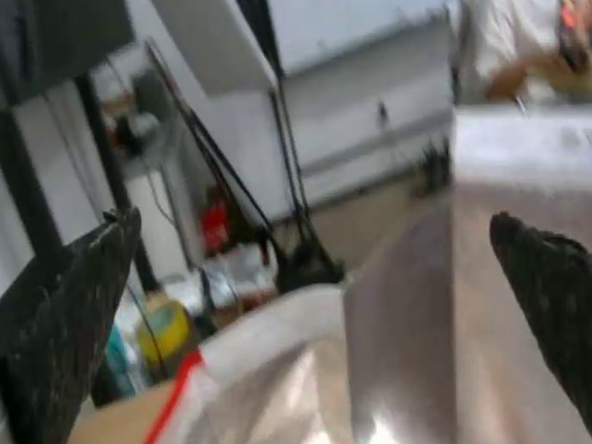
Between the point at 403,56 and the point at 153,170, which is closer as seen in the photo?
the point at 153,170

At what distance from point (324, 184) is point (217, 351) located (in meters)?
2.80

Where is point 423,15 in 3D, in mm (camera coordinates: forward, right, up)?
(2735, 833, 1011)

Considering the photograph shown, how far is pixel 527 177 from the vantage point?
0.893ft

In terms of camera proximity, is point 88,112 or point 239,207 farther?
point 239,207

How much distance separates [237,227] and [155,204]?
104.2 centimetres

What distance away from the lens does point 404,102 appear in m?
2.96

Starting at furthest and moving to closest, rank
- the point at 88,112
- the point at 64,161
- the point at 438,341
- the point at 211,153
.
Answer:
the point at 211,153 > the point at 88,112 > the point at 64,161 > the point at 438,341

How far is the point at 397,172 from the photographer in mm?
3088

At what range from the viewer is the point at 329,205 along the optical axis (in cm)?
308.6

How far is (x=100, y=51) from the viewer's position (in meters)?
0.87

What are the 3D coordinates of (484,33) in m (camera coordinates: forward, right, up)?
(1.714, 0.770, 0.576)

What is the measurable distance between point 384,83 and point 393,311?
276.0 centimetres

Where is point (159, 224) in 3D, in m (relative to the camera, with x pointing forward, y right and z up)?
(1.760, -0.586, -0.008)

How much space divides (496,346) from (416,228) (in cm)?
9.3

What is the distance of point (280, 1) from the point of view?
2.52m

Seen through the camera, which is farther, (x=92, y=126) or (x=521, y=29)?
(x=521, y=29)

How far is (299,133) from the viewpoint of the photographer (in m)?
2.87

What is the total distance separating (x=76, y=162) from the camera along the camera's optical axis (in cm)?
111.5

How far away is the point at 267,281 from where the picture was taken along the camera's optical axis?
78.58 inches

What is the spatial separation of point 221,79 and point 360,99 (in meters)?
1.38

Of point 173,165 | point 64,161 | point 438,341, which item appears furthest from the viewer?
point 173,165

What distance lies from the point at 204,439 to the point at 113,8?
0.98 meters
